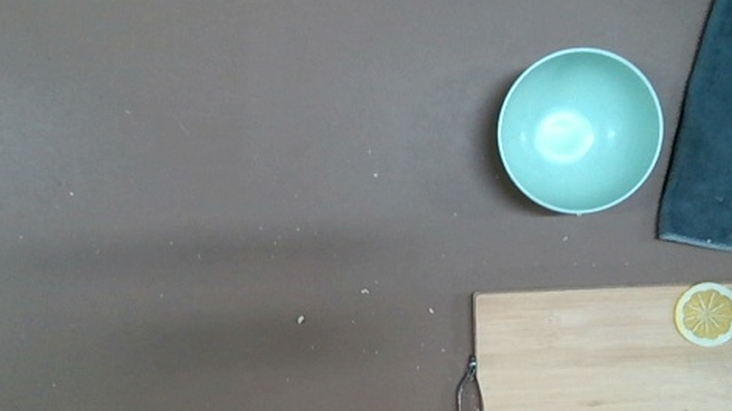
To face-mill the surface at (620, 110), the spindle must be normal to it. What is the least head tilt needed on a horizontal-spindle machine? 44°
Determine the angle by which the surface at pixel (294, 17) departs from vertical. 90°
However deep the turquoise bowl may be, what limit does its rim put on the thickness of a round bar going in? 0.12m
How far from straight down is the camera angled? 4°
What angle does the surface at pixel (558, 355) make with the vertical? 90°
